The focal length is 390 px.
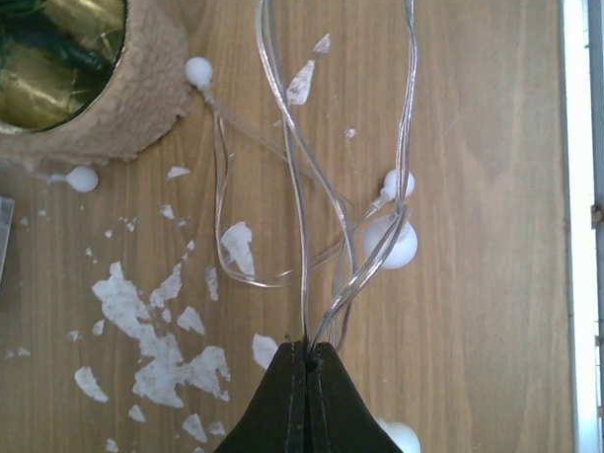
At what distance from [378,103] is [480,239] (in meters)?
0.090

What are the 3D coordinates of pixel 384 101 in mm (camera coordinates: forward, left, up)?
(209, -45, 68)

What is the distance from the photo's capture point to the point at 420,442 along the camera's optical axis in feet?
0.662

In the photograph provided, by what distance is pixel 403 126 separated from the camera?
207 millimetres

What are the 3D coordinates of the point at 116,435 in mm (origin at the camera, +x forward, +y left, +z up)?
(236, 114, -129)

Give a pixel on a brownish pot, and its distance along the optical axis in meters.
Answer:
[119, 91], 0.167 meters

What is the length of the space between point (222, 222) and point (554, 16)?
0.676ft

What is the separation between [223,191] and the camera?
226 millimetres

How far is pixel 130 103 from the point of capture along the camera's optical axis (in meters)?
0.177

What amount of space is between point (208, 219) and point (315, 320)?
3.32 inches

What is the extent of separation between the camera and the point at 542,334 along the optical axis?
7.54 inches

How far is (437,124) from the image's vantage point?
20.4 cm

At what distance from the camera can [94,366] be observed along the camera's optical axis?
0.240 meters

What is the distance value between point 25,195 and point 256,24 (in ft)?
0.606

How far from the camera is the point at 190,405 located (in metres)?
0.227

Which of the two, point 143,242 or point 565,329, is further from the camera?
point 143,242

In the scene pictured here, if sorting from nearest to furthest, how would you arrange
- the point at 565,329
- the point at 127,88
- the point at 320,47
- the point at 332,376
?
1. the point at 332,376
2. the point at 127,88
3. the point at 565,329
4. the point at 320,47

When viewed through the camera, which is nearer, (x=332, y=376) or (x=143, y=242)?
(x=332, y=376)
